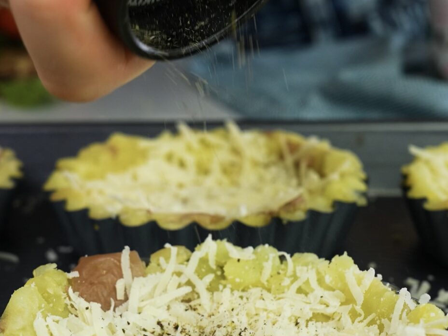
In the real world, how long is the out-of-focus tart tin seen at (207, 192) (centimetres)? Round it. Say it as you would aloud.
Eleven centimetres
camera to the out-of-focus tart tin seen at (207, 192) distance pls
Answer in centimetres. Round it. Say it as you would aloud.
Thirty-nine centimetres
